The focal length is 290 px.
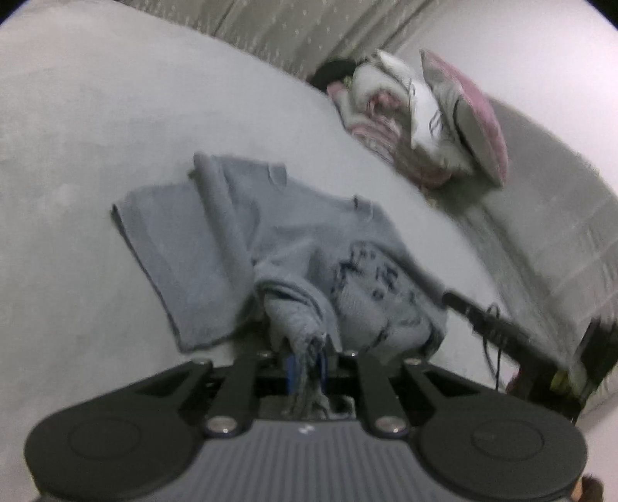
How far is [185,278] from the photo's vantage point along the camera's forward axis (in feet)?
0.671

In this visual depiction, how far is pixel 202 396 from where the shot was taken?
8.1cm

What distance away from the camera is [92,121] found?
0.237 meters

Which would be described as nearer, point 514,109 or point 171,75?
point 171,75

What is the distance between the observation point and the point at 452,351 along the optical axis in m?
0.400

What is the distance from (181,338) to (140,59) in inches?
24.23

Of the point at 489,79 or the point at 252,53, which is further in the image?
the point at 252,53

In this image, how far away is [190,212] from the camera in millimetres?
248

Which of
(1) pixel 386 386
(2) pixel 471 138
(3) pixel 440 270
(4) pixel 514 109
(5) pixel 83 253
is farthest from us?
(4) pixel 514 109

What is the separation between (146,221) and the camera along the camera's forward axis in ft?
0.686

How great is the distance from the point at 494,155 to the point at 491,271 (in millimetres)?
419

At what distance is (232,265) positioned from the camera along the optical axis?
0.773ft

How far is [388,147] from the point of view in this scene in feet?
3.297

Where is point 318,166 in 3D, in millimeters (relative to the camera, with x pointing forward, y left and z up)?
(531, -23, 210)

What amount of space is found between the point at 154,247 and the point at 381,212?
1.245 feet

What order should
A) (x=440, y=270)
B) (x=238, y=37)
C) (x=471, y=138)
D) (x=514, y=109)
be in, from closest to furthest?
(x=440, y=270) < (x=471, y=138) < (x=514, y=109) < (x=238, y=37)

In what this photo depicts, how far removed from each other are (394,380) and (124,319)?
160mm

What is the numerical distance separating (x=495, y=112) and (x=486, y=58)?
28.19 inches

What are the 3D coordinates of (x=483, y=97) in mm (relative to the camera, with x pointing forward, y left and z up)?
(780, -648, 658)

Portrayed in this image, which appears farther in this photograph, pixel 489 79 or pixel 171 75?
pixel 489 79

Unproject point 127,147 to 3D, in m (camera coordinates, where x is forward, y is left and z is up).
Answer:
(0.251, 0.192, 0.139)

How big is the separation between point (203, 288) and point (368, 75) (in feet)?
4.131

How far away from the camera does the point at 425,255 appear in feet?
1.909
